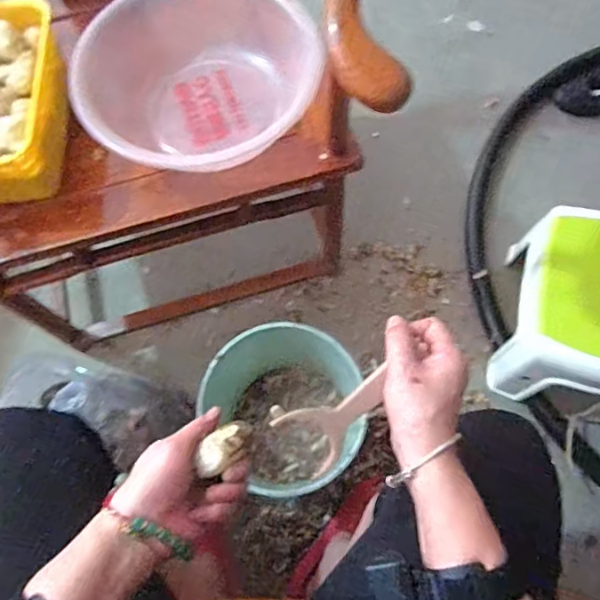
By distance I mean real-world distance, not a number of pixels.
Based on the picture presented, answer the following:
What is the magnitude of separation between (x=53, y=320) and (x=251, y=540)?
1.667ft

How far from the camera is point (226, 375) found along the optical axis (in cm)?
76.1

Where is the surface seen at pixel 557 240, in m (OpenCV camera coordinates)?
(0.415, -0.096, 0.821)

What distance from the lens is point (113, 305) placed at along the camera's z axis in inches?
40.14

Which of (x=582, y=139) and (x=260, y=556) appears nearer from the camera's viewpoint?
(x=260, y=556)

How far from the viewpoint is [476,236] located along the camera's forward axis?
41.10 inches

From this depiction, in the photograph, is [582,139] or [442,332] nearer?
[442,332]

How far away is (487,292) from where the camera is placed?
98.7 cm

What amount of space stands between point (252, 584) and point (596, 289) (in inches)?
28.15

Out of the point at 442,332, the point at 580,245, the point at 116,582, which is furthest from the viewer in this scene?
the point at 580,245

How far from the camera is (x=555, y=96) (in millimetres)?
1144

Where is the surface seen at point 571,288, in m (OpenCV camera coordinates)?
(0.416, -0.018, 0.784)

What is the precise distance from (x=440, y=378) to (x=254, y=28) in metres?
0.60

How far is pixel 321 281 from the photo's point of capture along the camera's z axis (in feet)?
3.34

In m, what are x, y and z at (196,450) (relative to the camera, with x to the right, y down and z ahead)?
(-0.086, 0.124, 0.430)

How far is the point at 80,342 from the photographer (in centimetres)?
95.3

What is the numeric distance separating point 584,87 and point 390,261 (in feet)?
1.99

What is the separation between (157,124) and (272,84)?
0.16 metres

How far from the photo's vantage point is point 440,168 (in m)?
1.11

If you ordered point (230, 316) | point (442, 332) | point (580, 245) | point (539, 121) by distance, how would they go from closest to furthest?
1. point (442, 332)
2. point (580, 245)
3. point (230, 316)
4. point (539, 121)

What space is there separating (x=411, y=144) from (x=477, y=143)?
0.465ft

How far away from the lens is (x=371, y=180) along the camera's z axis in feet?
3.72

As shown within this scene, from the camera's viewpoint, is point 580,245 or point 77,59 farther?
point 580,245
